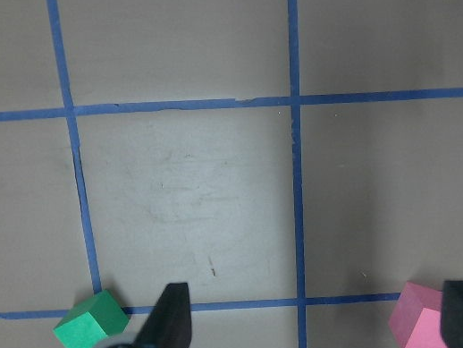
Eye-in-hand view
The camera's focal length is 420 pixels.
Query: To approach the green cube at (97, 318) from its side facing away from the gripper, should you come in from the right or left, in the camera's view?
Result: Left
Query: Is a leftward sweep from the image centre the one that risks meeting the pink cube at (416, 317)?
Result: No
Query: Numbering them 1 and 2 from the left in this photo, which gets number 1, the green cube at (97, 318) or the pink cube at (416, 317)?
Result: The green cube
